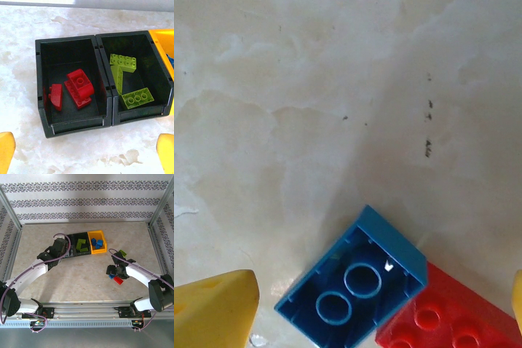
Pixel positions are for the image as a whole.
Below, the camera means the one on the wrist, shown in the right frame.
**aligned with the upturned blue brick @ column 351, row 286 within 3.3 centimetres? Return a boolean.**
True

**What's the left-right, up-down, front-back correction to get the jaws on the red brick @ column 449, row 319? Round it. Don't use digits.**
Right two centimetres, down two centimetres, back zero centimetres.

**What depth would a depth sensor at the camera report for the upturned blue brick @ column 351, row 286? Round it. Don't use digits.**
Ten centimetres.

